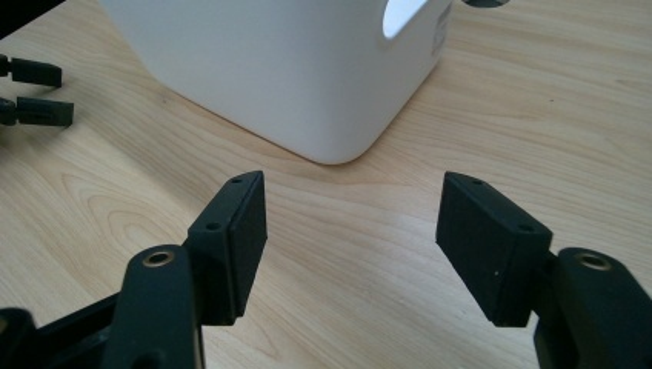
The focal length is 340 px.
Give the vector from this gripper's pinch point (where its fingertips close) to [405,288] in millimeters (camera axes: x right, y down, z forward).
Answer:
(37, 53, 80)

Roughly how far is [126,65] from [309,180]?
277 mm

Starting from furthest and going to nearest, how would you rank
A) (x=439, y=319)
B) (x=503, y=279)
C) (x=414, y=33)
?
1. (x=414, y=33)
2. (x=439, y=319)
3. (x=503, y=279)

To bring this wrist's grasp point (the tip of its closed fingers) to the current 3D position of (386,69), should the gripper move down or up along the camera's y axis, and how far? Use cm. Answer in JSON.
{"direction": "up", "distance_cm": 7.4}

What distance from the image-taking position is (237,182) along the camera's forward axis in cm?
9.7

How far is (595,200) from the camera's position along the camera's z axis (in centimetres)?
20.3

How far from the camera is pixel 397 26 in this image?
183 millimetres

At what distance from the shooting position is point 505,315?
0.077m

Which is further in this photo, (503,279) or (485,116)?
(485,116)

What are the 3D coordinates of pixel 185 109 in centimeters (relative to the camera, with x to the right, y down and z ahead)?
(-13.1, -6.9, 31.1)

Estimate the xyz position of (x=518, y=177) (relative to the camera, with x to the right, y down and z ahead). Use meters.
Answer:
(0.127, -0.004, 0.219)

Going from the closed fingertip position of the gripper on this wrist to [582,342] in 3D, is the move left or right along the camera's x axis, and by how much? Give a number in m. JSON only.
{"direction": "right", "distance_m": 0.033}

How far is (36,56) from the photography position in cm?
41.3

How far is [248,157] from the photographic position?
0.265 meters

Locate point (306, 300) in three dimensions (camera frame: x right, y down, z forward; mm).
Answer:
(-11, 69, 197)

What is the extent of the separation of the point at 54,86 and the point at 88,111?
78mm

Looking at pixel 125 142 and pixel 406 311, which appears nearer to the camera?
pixel 406 311

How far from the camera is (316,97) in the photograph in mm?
185

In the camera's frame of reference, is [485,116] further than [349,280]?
Yes

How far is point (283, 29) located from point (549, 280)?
13.9 centimetres

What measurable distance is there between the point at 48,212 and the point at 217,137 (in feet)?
0.482

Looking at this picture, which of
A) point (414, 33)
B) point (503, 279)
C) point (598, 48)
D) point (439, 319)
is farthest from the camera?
point (598, 48)

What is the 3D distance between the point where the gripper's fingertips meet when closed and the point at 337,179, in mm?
129

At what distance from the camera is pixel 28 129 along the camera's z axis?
0.331m

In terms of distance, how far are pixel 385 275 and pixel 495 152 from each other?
0.118 metres

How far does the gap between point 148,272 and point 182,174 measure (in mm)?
221

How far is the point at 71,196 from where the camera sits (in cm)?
27.3
